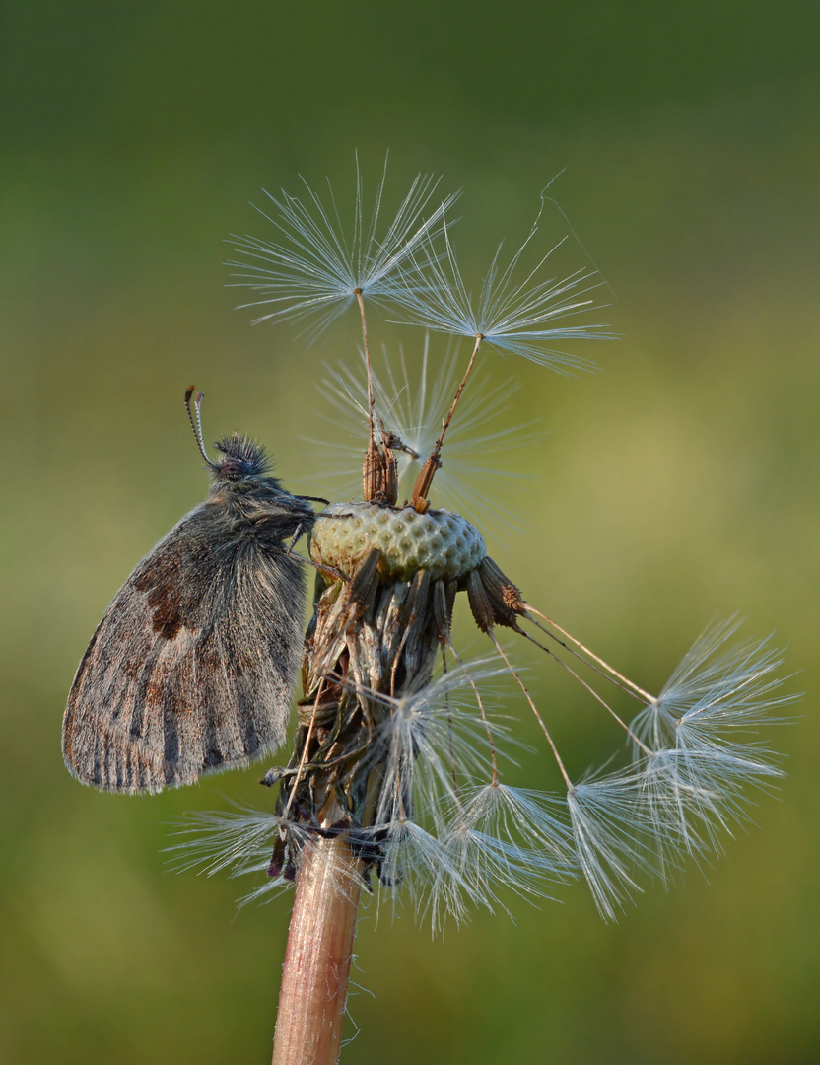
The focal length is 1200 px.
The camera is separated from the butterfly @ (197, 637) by 5.6cm.
